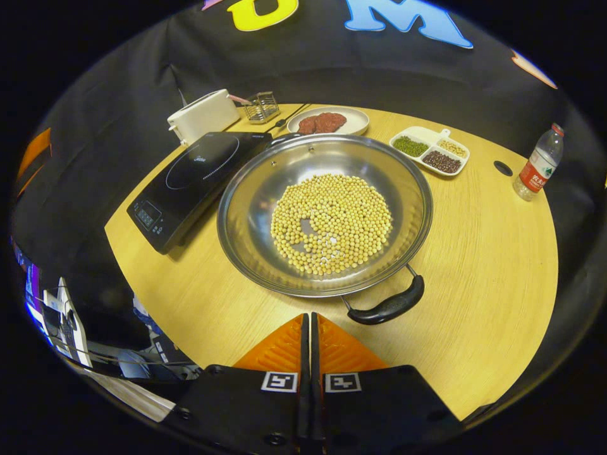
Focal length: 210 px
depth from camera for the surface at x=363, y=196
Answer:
I'd say 29.4 centimetres.
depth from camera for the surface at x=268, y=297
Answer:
I'd say 25.4 centimetres.
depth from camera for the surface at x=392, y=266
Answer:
I'd say 18.1 centimetres.
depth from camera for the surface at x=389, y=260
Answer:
I'd say 21.8 centimetres.
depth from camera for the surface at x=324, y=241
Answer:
I'd say 27.2 centimetres.
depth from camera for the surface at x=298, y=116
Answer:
I'd say 48.4 centimetres.
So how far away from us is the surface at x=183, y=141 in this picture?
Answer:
52.5 centimetres from the camera.
